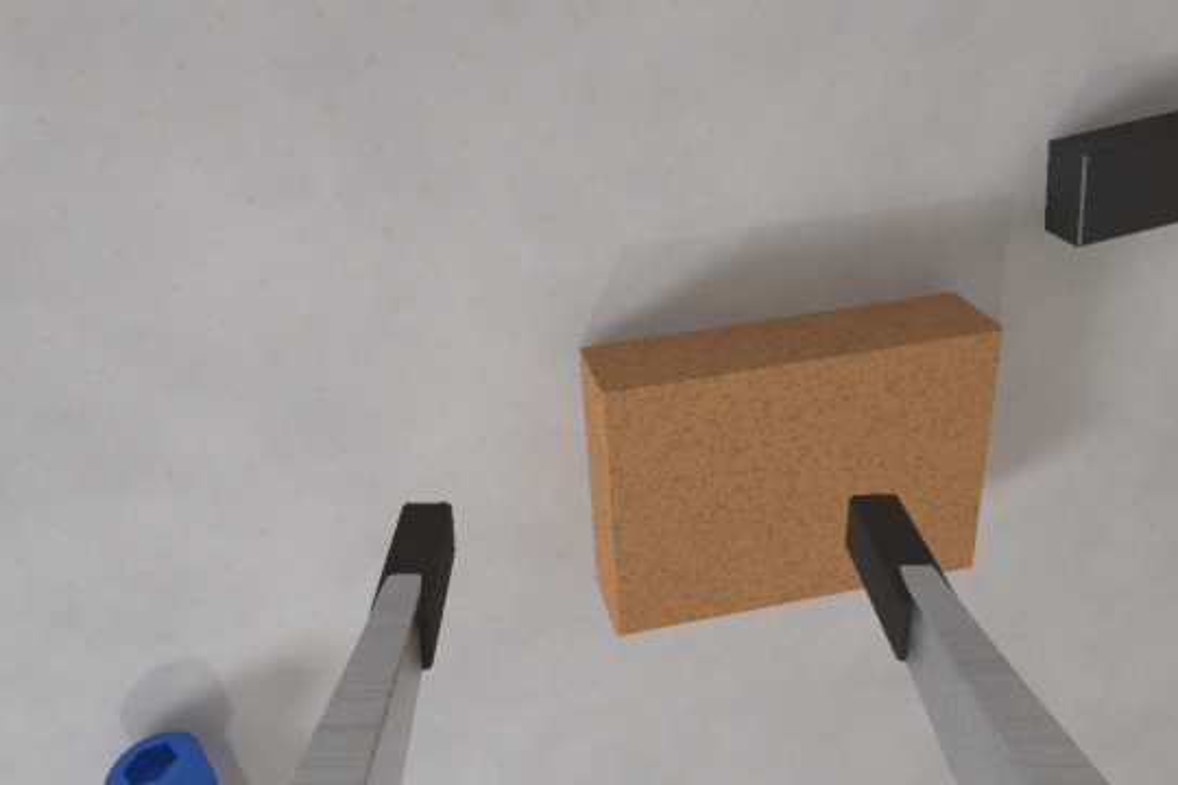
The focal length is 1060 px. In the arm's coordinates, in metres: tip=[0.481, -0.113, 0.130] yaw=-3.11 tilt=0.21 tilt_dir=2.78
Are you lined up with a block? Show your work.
Block: at (1150, 173)
Going straight down, the gripper lands at: (526, 258)
Gap right in the image ≈ 0.185 m
Gap up in the image ≈ 0.018 m
Image right, in the arm's axes = (cos(yaw), sin(yaw)) = (cos(-3.11), sin(-3.11)) = (-1.000, -0.032)
Image up, in the arm's axes = (-sin(yaw), cos(yaw)) = (0.032, -1.000)
Move = gap right × image right + gap up × image up = 0.185 × (-1.000, -0.032) + 0.018 × (0.032, -1.000) = (-0.184, -0.024) m
Target = tip + move = (0.481, -0.113) + (-0.184, -0.024) = (0.297, -0.137) m
Length of the move = √((-0.184)² + (-0.024)²) = 0.186 m
Lined up (within 0.02 m)? 0.186 ≥ 0.02, so no
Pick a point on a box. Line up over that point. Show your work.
Box: at (782, 452)
Going straight down, the gripper lands at: (526, 258)
Gap right in the image ≈ 0.070 m
Gap up in the image ≈ -0.056 m
Image right, in the arm's axes = (cos(yaw), sin(yaw)) = (cos(-3.11), sin(-3.11)) = (-1.000, -0.032)
Image up, in the arm's axes = (-sin(yaw), cos(yaw)) = (0.032, -1.000)
Move = gap right × image right + gap up × image up = 0.070 × (-1.000, -0.032) + (-0.056) × (0.032, -1.000) = (-0.072, 0.054) m
Target = tip + move = (0.481, -0.113) + (-0.072, 0.054) = (0.409, -0.059) m
Length of the move = √((-0.072)² + 0.054²) = 0.090 m
Lined up already (within 0.02 m)? 0.090 ≥ 0.02, so no
